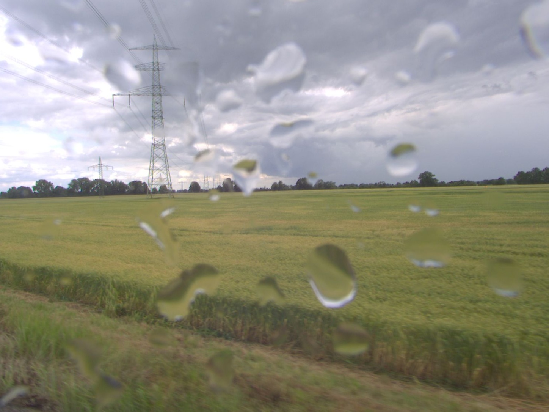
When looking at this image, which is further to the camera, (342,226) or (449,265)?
(342,226)

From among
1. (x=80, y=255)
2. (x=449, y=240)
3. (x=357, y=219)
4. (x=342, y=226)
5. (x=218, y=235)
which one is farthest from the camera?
(x=357, y=219)

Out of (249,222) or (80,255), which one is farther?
(249,222)

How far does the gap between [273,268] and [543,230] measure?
17.3m

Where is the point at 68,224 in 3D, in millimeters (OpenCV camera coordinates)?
(-17101, 1500, 29816)

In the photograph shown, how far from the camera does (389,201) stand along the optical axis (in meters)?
63.6

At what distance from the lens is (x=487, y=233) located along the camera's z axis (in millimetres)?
18854

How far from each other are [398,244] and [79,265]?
12142 millimetres

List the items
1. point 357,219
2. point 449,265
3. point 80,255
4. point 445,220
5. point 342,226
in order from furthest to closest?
1. point 357,219
2. point 445,220
3. point 342,226
4. point 80,255
5. point 449,265

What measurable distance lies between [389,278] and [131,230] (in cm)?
1944

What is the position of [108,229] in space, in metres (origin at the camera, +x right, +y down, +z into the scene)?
(-11.43, 1.55, 24.89)

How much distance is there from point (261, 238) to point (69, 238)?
1009cm

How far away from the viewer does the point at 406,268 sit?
35.0ft

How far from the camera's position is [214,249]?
585 inches

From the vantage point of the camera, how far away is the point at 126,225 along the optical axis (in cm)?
2754

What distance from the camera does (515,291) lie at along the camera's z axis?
840 cm

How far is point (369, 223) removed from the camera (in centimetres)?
2739

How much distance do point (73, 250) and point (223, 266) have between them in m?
7.35

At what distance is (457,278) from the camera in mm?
9608

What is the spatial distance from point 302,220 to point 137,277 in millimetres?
22565

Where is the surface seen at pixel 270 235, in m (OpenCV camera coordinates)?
(-0.21, 1.51, 20.01)

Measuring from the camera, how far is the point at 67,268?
9.86 metres

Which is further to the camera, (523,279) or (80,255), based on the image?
(80,255)
